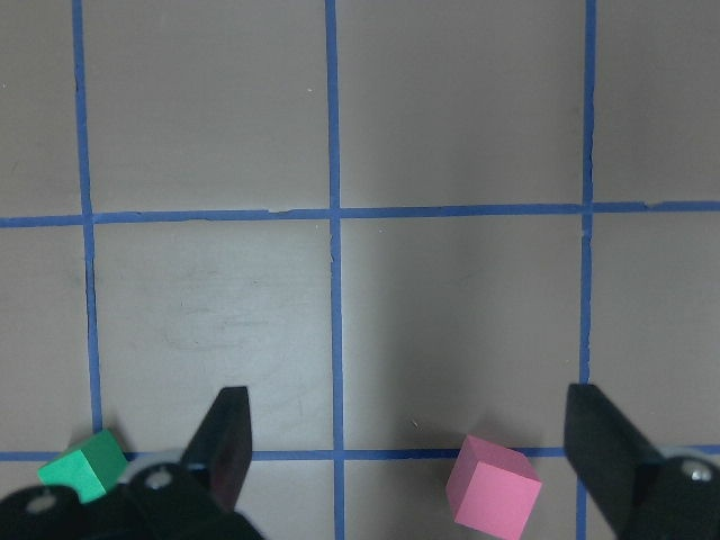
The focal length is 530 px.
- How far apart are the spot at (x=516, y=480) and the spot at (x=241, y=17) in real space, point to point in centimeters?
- 48.8 cm
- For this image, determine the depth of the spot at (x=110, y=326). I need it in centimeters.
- 51.5 cm
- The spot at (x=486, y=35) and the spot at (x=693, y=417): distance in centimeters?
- 42.1 cm
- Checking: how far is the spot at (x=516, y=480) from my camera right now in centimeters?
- 45.9 cm
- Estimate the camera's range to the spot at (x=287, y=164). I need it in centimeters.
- 49.9 cm
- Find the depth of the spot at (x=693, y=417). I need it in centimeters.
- 51.6 cm
